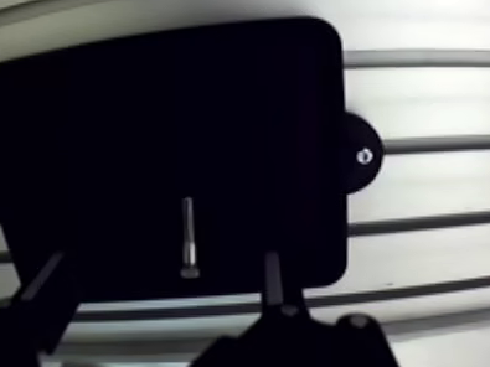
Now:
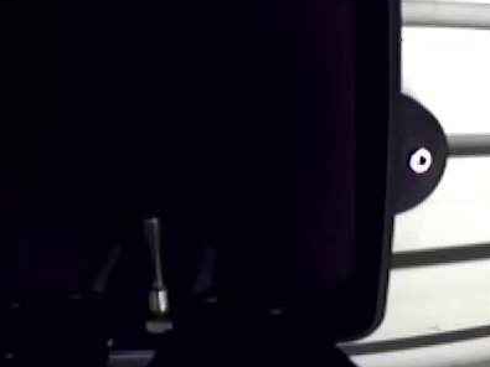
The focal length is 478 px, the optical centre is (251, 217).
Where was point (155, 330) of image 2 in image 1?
[187, 276]
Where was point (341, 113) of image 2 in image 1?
[309, 126]
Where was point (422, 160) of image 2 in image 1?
[365, 156]
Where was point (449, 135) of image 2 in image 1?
[386, 139]
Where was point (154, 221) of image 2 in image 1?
[188, 199]
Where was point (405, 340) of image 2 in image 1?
[364, 294]
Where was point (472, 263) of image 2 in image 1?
[413, 232]
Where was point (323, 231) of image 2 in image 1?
[300, 204]
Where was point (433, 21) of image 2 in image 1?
[372, 64]
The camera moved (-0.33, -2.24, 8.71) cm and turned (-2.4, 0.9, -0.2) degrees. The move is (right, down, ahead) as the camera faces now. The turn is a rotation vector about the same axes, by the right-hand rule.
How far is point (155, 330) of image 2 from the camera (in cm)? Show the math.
Match in image 1: (187, 276)
Lens distortion: small
Corrected for the turn = (187, 276) rotated by (2.4, -0.9, 0.2) degrees = (179, 256)
Shift in y = 256 - 330 = -74 px
Pixels from centre = 256 - 217 = 39 px
Depth = (focal length × move down - pixels from centre × move ahead) / shift = (478 × (-2.24) - 39 × 8.71) / (-74) = (-1070.72 - 339.69) / (-74) = -1410.41 / (-74) = 19.1 cm
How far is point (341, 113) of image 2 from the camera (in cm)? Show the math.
Match in image 1: (309, 126)
Lens distortion: small
Corrected for the turn = (309, 126) rotated by (2.4, -0.9, 0.2) degrees = (302, 105)
Shift in x = 302 - 341 = -39 px
Pixels from centre = 302 - 251 = 51 px
Depth = (focal length × move right - pixels from centre × move ahead) / shift = (478 × (-0.33) - 51 × 8.71) / (-39) = (-157.74 - 444.21) / (-39) = -601.95 / (-39) = 15.4 cm
